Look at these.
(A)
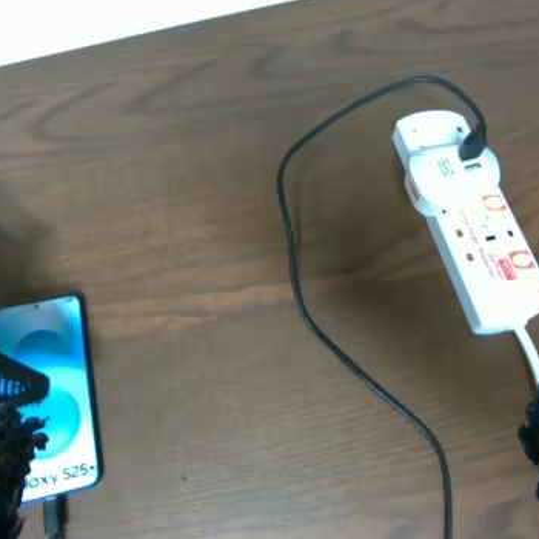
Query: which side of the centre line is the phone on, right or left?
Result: left
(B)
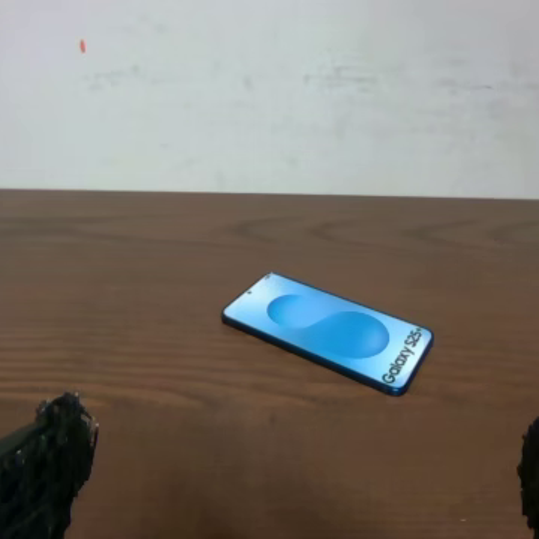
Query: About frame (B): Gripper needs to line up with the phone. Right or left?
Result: right
